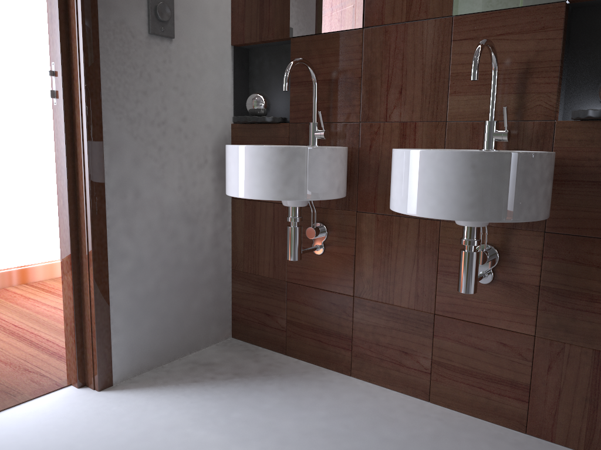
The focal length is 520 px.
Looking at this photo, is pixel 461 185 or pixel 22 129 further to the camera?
pixel 22 129

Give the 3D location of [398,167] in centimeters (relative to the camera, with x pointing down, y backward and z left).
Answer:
(-15, -136, -26)

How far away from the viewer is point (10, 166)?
302 centimetres

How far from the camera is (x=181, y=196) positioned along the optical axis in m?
2.03

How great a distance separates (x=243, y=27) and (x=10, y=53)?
166cm

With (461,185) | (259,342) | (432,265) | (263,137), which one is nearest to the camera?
(461,185)

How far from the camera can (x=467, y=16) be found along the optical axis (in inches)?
61.8

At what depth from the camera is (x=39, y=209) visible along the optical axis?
10.4 feet

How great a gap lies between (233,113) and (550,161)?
4.37ft

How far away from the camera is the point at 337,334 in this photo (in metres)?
2.00

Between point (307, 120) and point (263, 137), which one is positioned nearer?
point (307, 120)

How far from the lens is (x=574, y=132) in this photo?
1.43 meters

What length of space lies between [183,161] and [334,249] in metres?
0.68

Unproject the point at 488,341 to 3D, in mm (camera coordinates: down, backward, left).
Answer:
(368, -1645, -593)

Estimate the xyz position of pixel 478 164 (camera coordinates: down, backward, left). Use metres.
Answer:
(-0.14, -1.21, -0.41)

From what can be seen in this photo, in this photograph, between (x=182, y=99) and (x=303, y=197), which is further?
(x=182, y=99)

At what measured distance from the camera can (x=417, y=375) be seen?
1810 millimetres

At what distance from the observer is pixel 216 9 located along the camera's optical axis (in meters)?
2.07

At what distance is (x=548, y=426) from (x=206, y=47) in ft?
5.86

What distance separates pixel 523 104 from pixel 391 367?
3.25ft

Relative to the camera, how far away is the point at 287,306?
6.99ft

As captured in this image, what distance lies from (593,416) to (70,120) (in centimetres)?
184

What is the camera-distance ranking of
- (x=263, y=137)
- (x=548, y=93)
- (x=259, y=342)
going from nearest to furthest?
1. (x=548, y=93)
2. (x=263, y=137)
3. (x=259, y=342)
